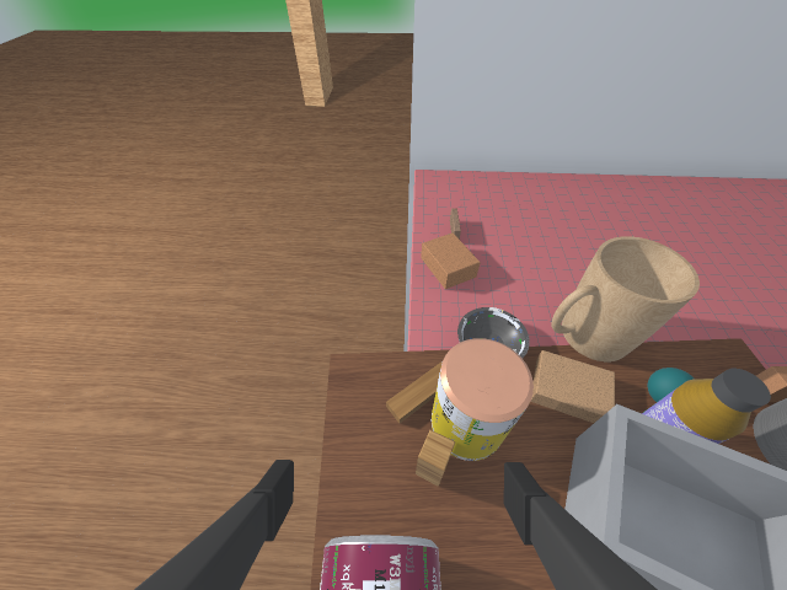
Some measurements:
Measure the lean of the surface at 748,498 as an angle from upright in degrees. 0
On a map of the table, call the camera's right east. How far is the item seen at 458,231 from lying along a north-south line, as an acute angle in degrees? 2
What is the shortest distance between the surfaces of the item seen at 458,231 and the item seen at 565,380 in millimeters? 216
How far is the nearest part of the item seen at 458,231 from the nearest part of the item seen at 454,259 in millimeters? 11
